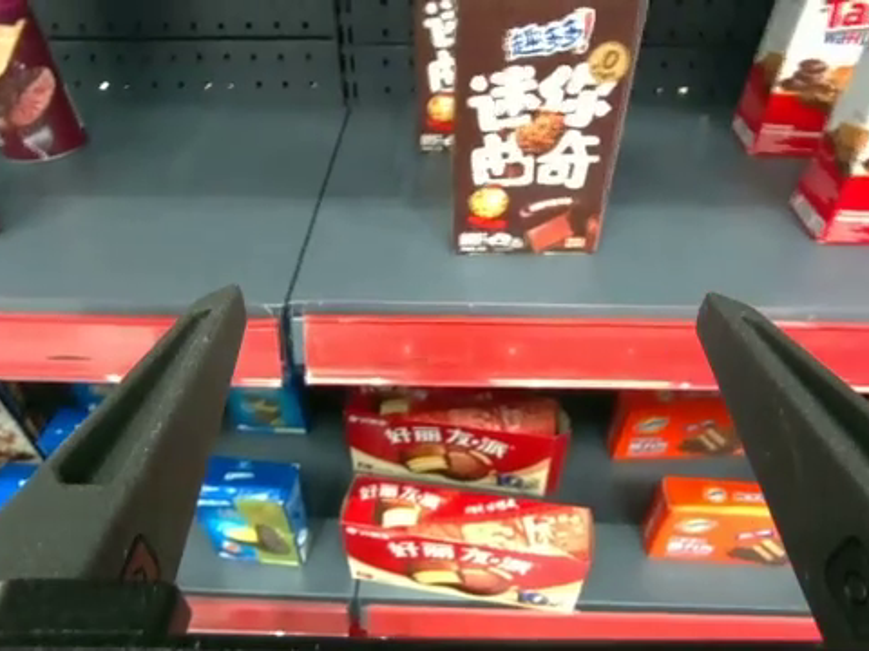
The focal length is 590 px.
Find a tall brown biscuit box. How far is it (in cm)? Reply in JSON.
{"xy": [547, 51], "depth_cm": 29.1}
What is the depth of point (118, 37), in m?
0.510
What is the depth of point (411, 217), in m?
0.406
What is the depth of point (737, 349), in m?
0.106
